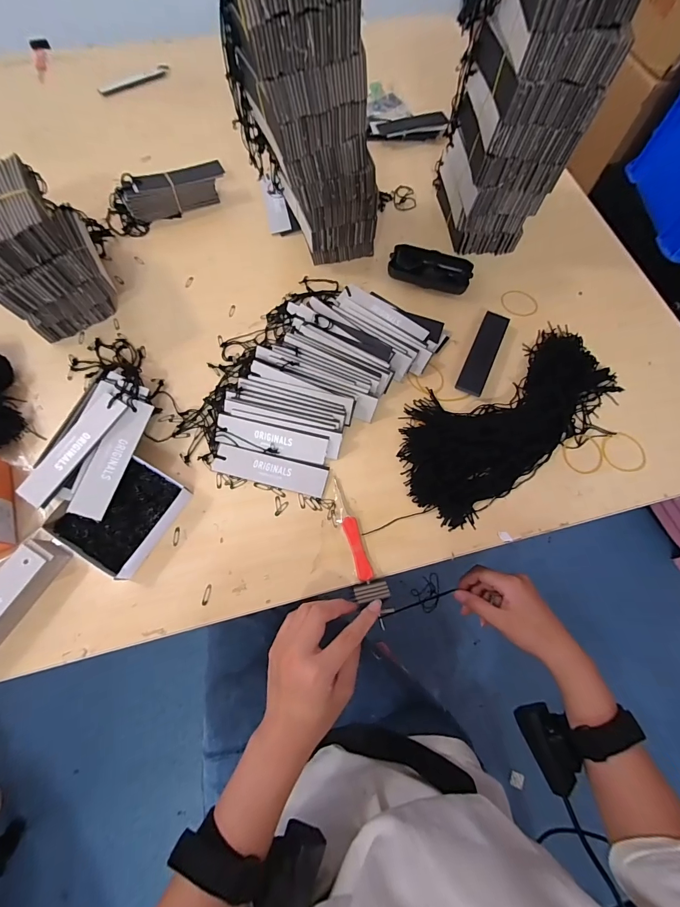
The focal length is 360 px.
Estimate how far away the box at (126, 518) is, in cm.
37.5
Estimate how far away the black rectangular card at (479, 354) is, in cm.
46.1
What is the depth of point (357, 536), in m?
0.38
